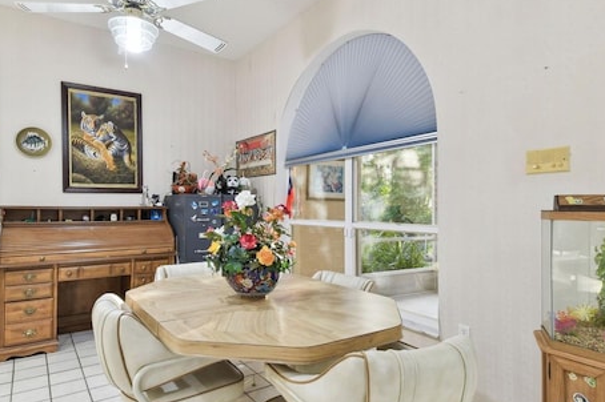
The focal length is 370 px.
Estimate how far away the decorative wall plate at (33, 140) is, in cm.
367.0
